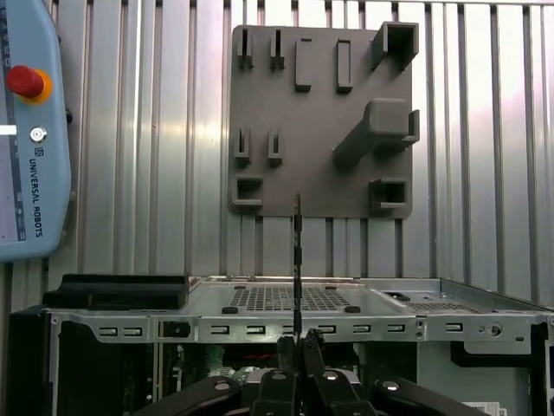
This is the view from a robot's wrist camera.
In this picture, how far from the camera is the surface at (33, 82)? Measure in metres.
0.327 meters
Which one is less deep in the scene, the surface at (81, 338) or the surface at (410, 285)?
The surface at (81, 338)
Calculate the distance from the surface at (25, 259) to the surface at (30, 114). Measure in metres.
0.147 meters
Which is closer: the surface at (25, 259), the surface at (514, 328)?
The surface at (514, 328)
the surface at (30, 114) further than 0.2 meters from cam
(yes/no)
Yes
